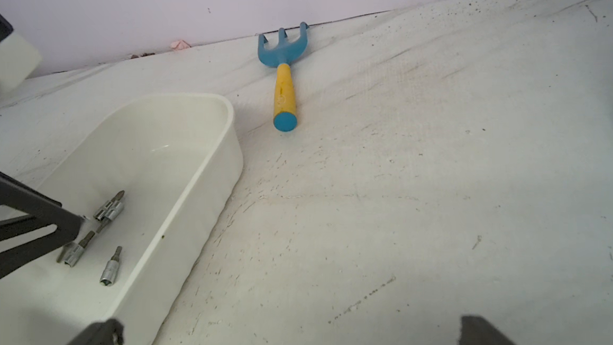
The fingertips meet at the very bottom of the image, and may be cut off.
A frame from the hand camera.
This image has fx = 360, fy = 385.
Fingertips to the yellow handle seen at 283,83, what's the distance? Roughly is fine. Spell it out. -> Thirty-four centimetres.
